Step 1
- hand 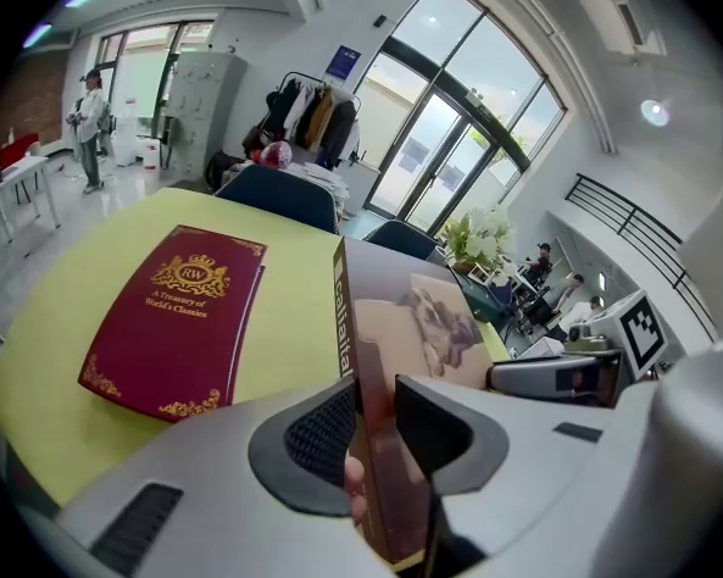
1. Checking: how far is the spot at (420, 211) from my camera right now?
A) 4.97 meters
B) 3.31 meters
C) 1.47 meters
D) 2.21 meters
B) 3.31 meters
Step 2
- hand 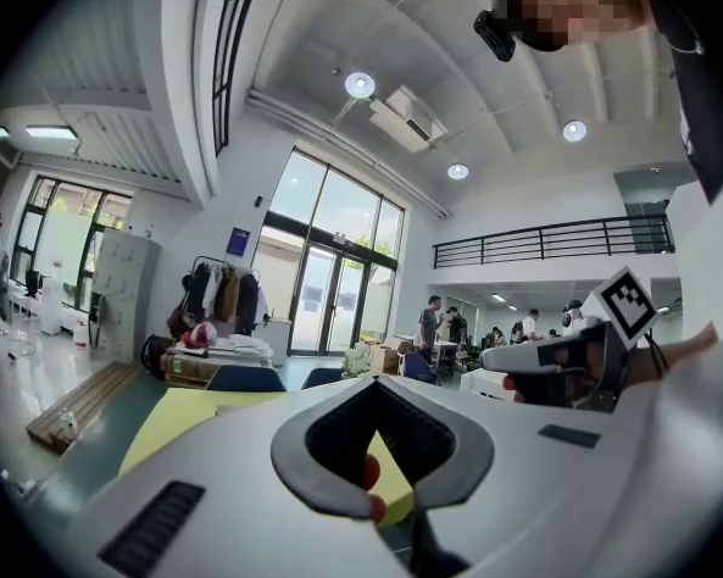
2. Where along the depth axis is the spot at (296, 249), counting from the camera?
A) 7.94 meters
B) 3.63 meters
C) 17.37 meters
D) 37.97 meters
B) 3.63 meters
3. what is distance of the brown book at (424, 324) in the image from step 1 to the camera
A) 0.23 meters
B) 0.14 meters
B) 0.14 meters
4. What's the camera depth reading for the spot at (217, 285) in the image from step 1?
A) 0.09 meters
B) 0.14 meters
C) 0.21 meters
C) 0.21 meters
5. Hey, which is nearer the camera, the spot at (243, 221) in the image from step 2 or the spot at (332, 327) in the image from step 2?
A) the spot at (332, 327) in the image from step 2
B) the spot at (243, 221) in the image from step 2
B) the spot at (243, 221) in the image from step 2
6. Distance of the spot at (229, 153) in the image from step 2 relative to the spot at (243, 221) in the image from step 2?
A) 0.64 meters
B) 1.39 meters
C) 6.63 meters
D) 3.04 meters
B) 1.39 meters
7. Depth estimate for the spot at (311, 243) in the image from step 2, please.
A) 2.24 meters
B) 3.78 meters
B) 3.78 meters
